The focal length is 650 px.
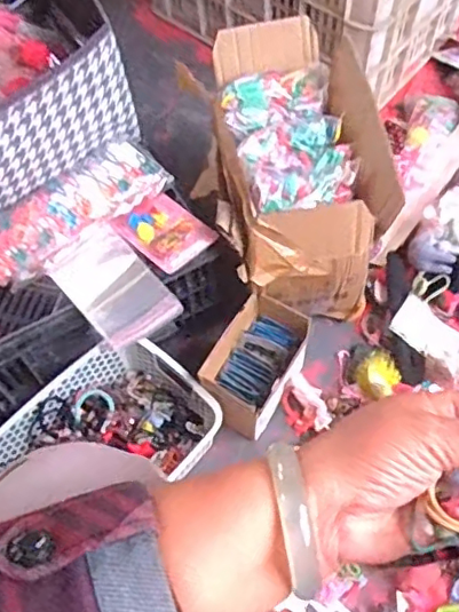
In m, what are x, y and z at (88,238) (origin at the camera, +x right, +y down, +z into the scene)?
(-0.165, -0.078, 0.772)

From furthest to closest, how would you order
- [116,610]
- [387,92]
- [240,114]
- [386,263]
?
[387,92] > [386,263] > [240,114] > [116,610]

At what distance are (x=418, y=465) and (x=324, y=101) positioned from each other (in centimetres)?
65.4

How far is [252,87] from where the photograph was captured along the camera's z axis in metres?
0.872

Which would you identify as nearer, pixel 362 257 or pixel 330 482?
pixel 330 482

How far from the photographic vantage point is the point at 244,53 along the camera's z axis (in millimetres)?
896

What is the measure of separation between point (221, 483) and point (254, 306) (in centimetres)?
54.6

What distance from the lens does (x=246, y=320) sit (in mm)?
829

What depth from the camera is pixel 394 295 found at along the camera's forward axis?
3.071 ft

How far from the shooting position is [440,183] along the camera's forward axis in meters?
0.992

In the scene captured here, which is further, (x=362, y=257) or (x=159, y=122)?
(x=159, y=122)

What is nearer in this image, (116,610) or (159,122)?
(116,610)

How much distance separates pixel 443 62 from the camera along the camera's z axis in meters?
1.189

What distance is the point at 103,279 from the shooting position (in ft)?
2.503

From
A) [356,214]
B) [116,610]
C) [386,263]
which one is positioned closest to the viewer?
[116,610]

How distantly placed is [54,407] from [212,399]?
209 mm

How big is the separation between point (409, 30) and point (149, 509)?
1006mm

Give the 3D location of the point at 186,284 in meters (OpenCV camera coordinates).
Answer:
(-0.055, -0.027, 0.825)

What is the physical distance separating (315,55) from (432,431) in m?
0.710

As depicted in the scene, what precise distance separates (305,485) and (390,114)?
0.973m

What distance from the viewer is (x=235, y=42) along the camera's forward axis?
891 mm

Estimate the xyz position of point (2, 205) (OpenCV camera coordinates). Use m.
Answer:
(-0.264, -0.116, 0.774)

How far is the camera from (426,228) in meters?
0.930
